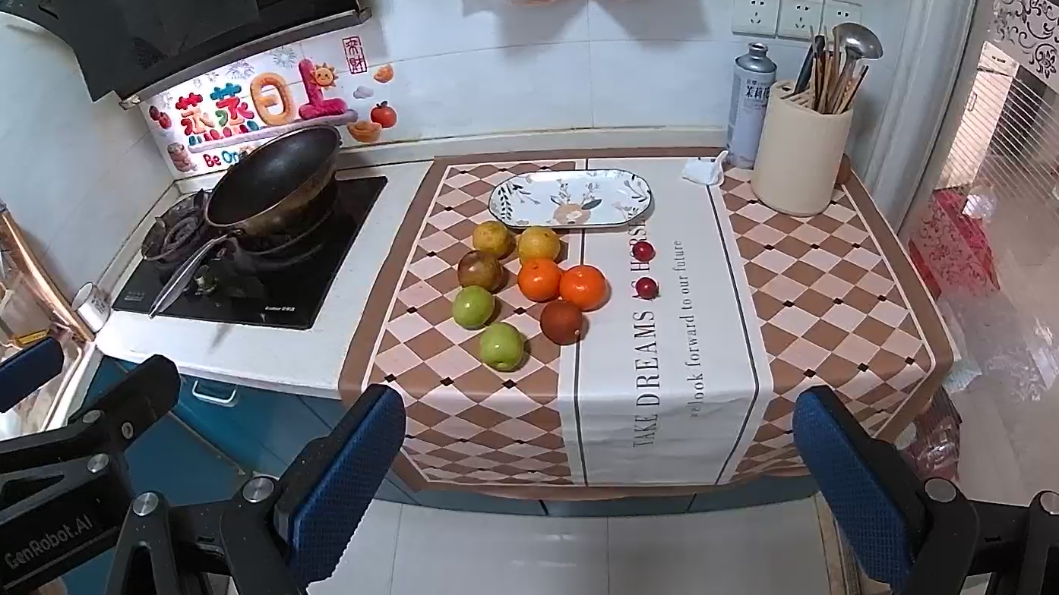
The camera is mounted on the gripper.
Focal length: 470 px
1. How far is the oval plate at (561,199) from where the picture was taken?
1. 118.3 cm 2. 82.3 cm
2
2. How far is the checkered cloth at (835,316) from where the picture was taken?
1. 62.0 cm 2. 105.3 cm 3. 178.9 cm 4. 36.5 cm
1
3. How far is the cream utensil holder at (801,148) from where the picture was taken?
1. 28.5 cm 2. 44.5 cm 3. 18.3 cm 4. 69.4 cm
4
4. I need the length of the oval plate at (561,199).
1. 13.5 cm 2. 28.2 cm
2
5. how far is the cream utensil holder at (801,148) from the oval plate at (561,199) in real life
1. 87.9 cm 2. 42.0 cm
2
